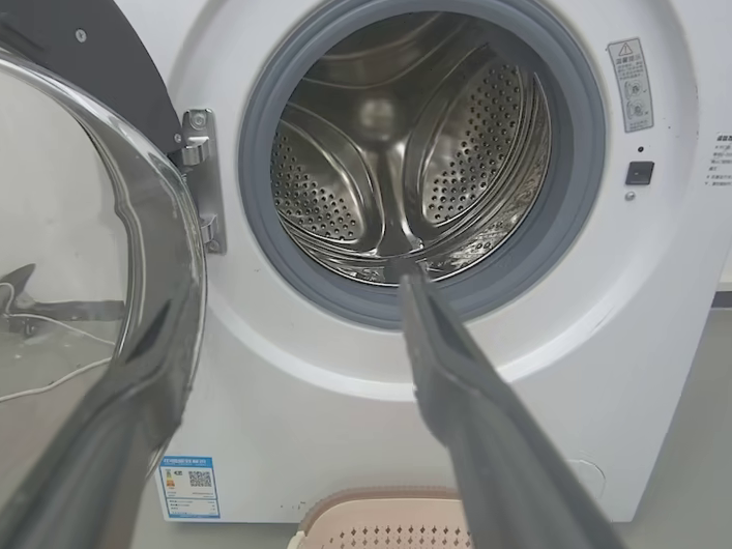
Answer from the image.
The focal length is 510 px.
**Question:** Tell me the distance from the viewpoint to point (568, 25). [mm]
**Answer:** Close to 442 millimetres.

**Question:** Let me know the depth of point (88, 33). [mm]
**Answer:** It's about 301 millimetres away.

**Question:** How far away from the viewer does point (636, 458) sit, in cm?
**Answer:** Point (636, 458) sits about 64.0 centimetres away.

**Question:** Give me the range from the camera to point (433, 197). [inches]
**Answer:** Depth: 34.6 inches.

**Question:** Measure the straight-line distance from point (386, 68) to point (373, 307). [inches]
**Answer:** Roughly 16.7 inches.

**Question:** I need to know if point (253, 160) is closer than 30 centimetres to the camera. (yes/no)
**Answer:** no

